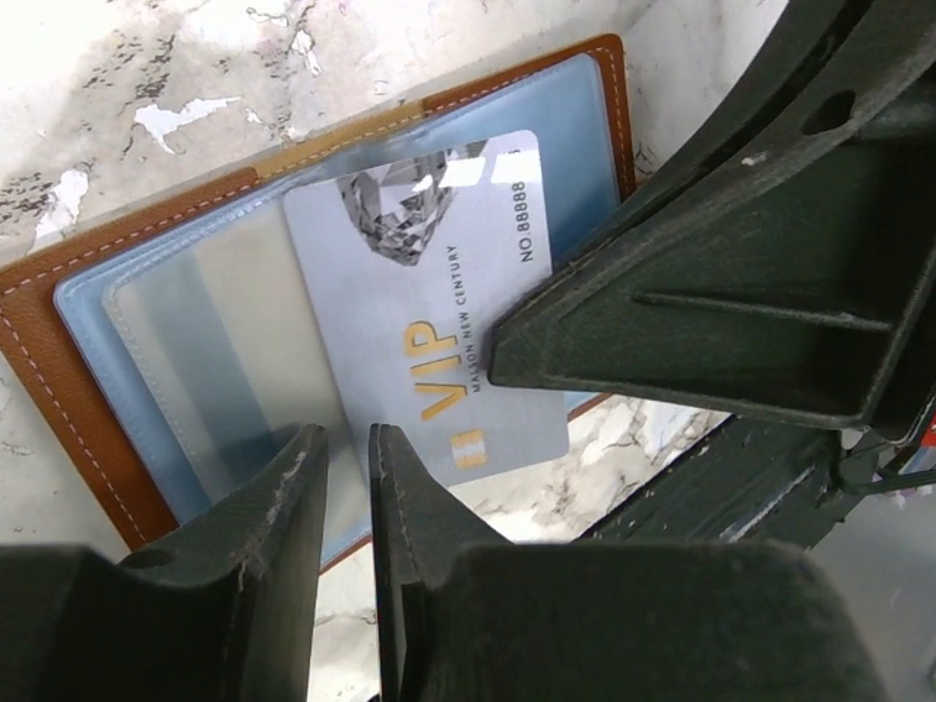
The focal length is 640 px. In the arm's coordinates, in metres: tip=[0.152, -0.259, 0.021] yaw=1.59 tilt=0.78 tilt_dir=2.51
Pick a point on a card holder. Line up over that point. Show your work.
Card holder: at (186, 315)
Going straight down, the gripper lands at: (340, 432)
Offset right in the picture ≈ -0.034 m
Offset up in the picture ≈ 0.033 m
Picture right, in the arm's axes = (cos(yaw), sin(yaw)) = (cos(1.59), sin(1.59)) = (-0.019, 1.000)
Picture up, in the arm's axes = (-sin(yaw), cos(yaw)) = (-1.000, -0.019)
Move = offset right * picture right + offset up * picture up = -0.034 * (-0.019, 1.000) + 0.033 * (-1.000, -0.019) = (-0.032, -0.035) m
Goal = tip + move = (0.152, -0.259) + (-0.032, -0.035) = (0.120, -0.294) m
Distance to move = sqrt((-0.032)^2 + (-0.035)^2) = 0.047 m
Already lined up (within 0.02 m)? 0.047 >= 0.02, so no
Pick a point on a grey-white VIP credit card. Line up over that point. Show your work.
Grey-white VIP credit card: at (419, 233)
Going straight down, the gripper lands at: (340, 432)
Offset right in the picture ≈ 0.016 m
Offset up in the picture ≈ 0.047 m
Picture right, in the arm's axes = (cos(yaw), sin(yaw)) = (cos(1.59), sin(1.59)) = (-0.019, 1.000)
Picture up, in the arm's axes = (-sin(yaw), cos(yaw)) = (-1.000, -0.019)
Move = offset right * picture right + offset up * picture up = 0.016 * (-0.019, 1.000) + 0.047 * (-1.000, -0.019) = (-0.047, 0.015) m
Goal = tip + move = (0.152, -0.259) + (-0.047, 0.015) = (0.105, -0.244) m
Distance to move = sqrt((-0.047)^2 + 0.015^2) = 0.049 m
Already lined up (within 0.02 m)? 0.049 >= 0.02, so no
